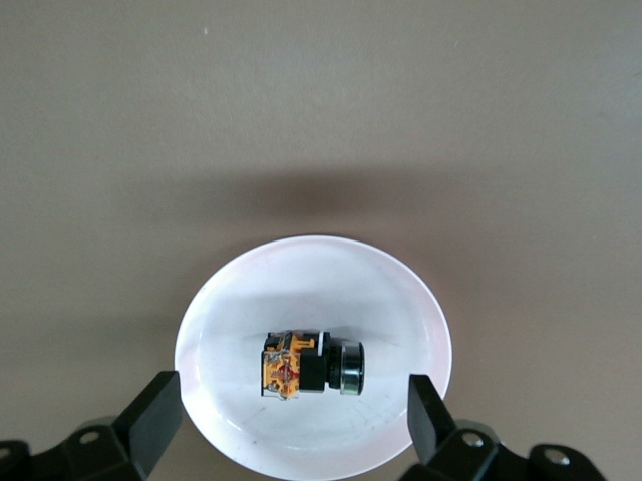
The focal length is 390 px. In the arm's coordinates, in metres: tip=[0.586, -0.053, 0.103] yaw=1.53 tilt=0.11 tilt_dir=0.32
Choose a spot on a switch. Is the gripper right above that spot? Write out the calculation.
Switch: pixel (306, 365)
Going straight down, the gripper lands at: (300, 298)
Gap right in the image ≈ 0.003 m
Gap up in the image ≈ -0.035 m
Image right, in the arm's axes = (cos(yaw), sin(yaw)) = (cos(1.53), sin(1.53)) = (0.041, 0.999)
Image up, in the arm's axes = (-sin(yaw), cos(yaw)) = (-0.999, 0.041)
Move = gap right · image right + gap up · image up = 0.003 · (0.041, 0.999) + (-0.035) · (-0.999, 0.041) = (0.035, 0.002) m
Target = tip + move = (0.586, -0.053) + (0.035, 0.002) = (0.621, -0.051) m
Distance to move = √(0.035² + 0.002²) = 0.035 m
Lined up (within 0.02 m)? 0.035 ≥ 0.02, so no
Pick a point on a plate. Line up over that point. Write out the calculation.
Plate: pixel (310, 267)
Going straight down, the gripper lands at: (300, 298)
Gap right in the image ≈ 0.007 m
Gap up in the image ≈ 0.023 m
Image right, in the arm's axes = (cos(yaw), sin(yaw)) = (cos(1.53), sin(1.53)) = (0.041, 0.999)
Image up, in the arm's axes = (-sin(yaw), cos(yaw)) = (-0.999, 0.041)
Move = gap right · image right + gap up · image up = 0.007 · (0.041, 0.999) + 0.023 · (-0.999, 0.041) = (-0.023, 0.008) m
Target = tip + move = (0.586, -0.053) + (-0.023, 0.008) = (0.563, -0.045) m
Distance to move = √((-0.023)² + 0.008²) = 0.024 m
Lined up already (within 0.02 m)? 0.024 ≥ 0.02, so no
